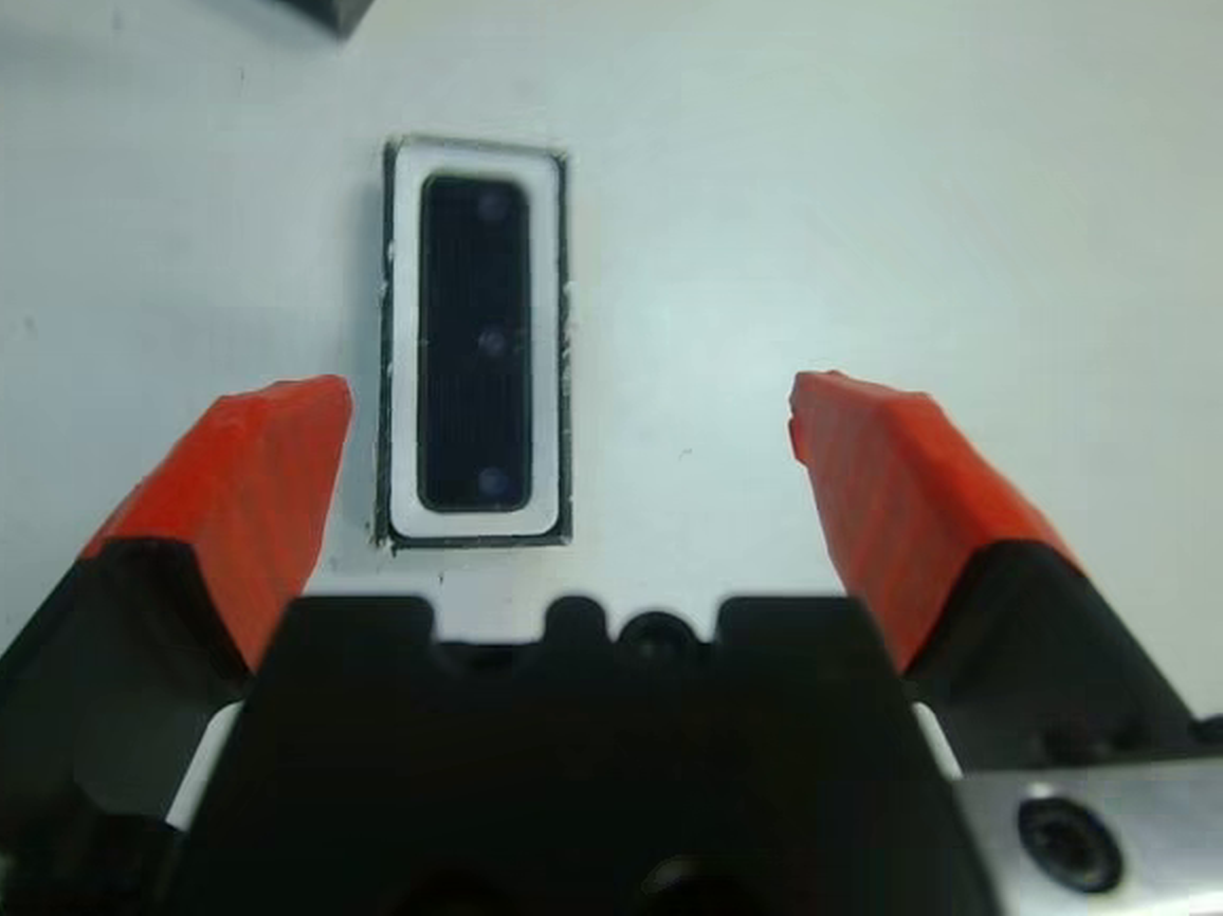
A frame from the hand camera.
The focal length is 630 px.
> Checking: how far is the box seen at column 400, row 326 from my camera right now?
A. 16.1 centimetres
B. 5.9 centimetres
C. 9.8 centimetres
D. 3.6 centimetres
A.
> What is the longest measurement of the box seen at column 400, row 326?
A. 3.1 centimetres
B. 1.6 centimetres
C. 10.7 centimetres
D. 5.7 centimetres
C.
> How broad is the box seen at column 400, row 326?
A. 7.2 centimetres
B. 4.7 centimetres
B.
